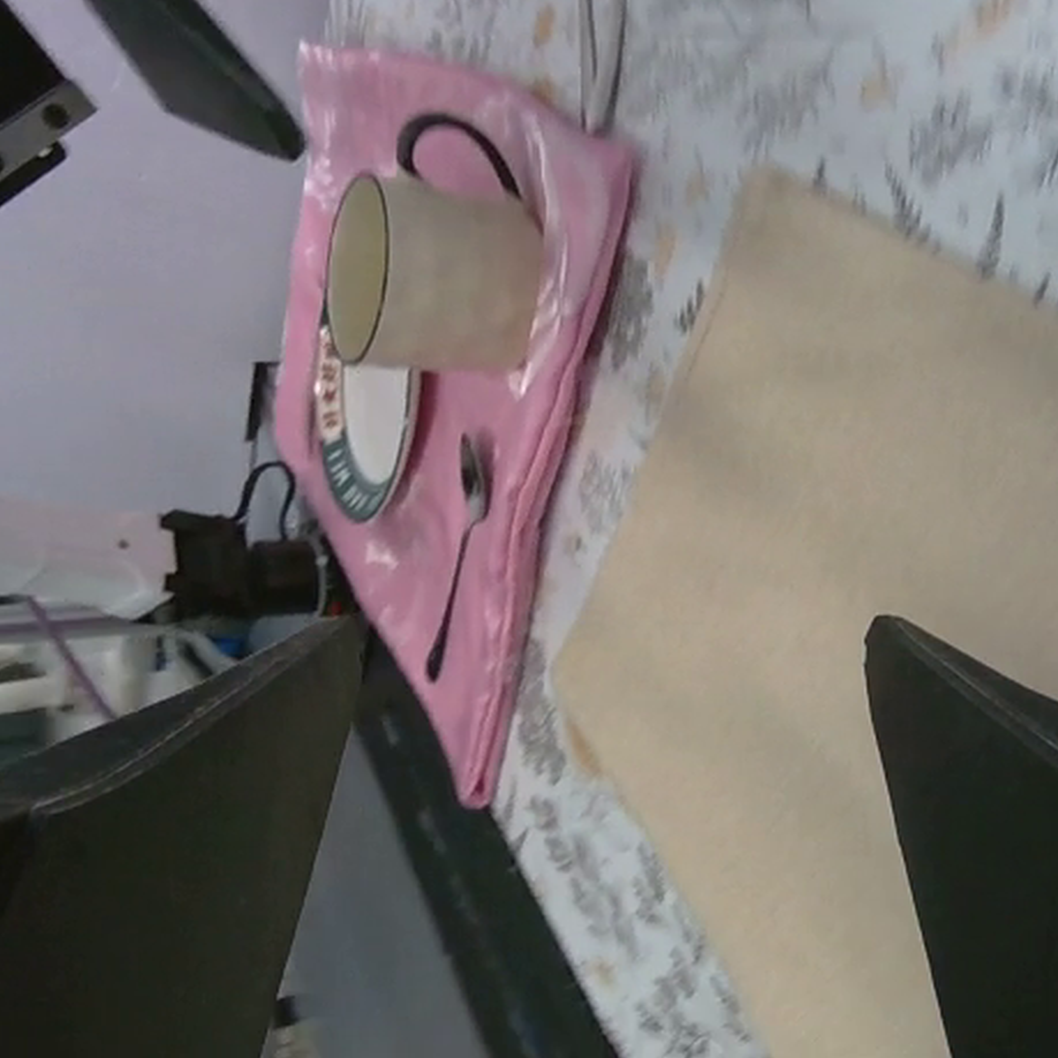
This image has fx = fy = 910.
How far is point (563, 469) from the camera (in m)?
0.437
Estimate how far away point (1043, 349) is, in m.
0.235
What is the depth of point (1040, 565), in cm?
23.7
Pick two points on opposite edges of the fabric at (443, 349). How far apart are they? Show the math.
Physical size ≈ 35.9 cm
Edges: (410, 681), (471, 71)
Size in the image = sqrt((471 - 410)^2 + (681 - 71)^2) = 613 px
